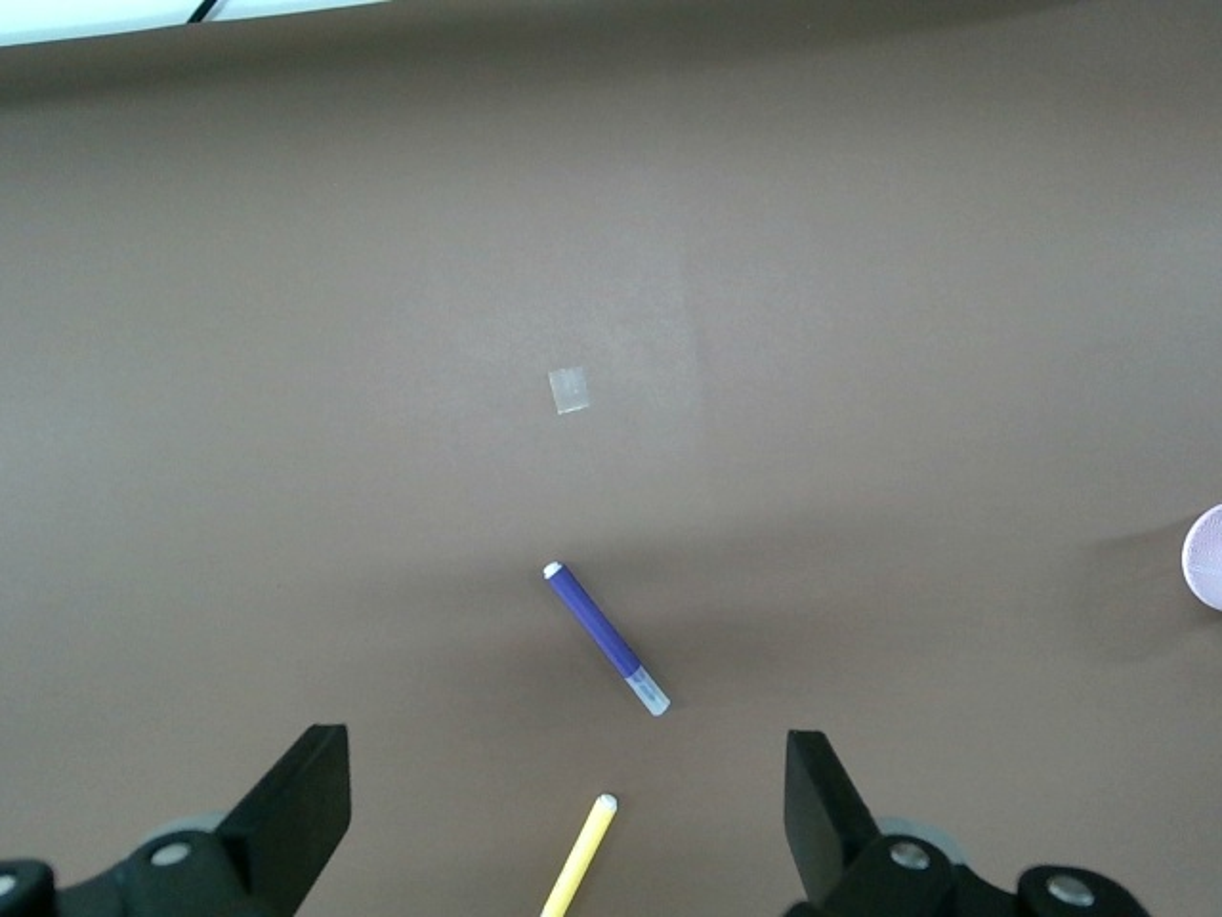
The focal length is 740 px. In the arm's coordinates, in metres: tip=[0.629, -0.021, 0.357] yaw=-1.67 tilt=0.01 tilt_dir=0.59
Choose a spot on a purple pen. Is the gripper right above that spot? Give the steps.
Purple pen: at (558, 574)
Spot straight below the gripper: (608, 514)
Offset right in the image: about -0.036 m
Offset up in the image: about -0.040 m
Image right, in the arm's axes = (cos(yaw), sin(yaw)) = (cos(-1.67), sin(-1.67)) = (-0.099, -0.995)
Image up, in the arm's axes = (-sin(yaw), cos(yaw)) = (0.995, -0.099)
Move = offset right * image right + offset up * image up = -0.036 * (-0.099, -0.995) + (-0.040) * (0.995, -0.099) = (-0.036, 0.040) m
New position = tip + move = (0.629, -0.021) + (-0.036, 0.040) = (0.593, 0.019) m
Distance to move = sqrt((-0.036)^2 + 0.040^2) = 0.054 m
Lined up (within 0.02 m)? 0.054 >= 0.02, so no
